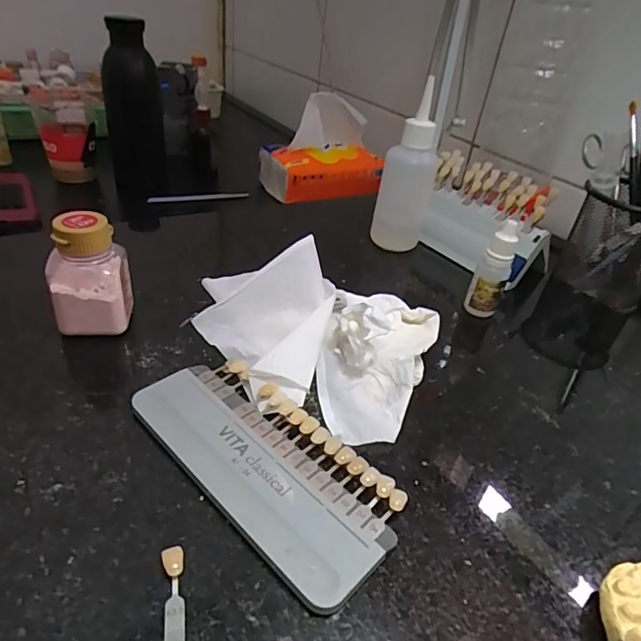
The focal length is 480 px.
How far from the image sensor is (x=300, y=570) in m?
0.193

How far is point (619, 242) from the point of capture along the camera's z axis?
435 mm

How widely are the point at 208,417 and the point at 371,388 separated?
0.095m

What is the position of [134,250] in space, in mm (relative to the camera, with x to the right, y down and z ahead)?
(-301, -114, 771)

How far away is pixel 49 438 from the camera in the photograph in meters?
0.240

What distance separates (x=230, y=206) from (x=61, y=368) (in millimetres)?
486

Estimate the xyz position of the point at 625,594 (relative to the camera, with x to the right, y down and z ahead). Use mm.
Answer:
(121, 109, 189)

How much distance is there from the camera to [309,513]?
21.3cm

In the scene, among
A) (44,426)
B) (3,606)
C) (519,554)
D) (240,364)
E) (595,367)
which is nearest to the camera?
(3,606)

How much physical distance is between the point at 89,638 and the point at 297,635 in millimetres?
74

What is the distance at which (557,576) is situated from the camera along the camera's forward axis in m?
0.209

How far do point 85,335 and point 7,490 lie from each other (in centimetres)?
11.0

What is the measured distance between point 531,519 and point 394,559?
7.4cm

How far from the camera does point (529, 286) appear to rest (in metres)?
0.443

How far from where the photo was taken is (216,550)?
0.201m

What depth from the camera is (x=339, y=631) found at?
182 millimetres

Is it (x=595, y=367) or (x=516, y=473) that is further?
(x=595, y=367)

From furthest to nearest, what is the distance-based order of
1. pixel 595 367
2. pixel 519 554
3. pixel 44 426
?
pixel 595 367, pixel 44 426, pixel 519 554

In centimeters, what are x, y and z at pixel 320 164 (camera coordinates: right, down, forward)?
(0.0, -22.8, 69.6)

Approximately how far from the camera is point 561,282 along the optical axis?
0.487 meters

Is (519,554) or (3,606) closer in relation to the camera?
(3,606)

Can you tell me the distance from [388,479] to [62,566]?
143 mm

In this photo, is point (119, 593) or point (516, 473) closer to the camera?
point (119, 593)
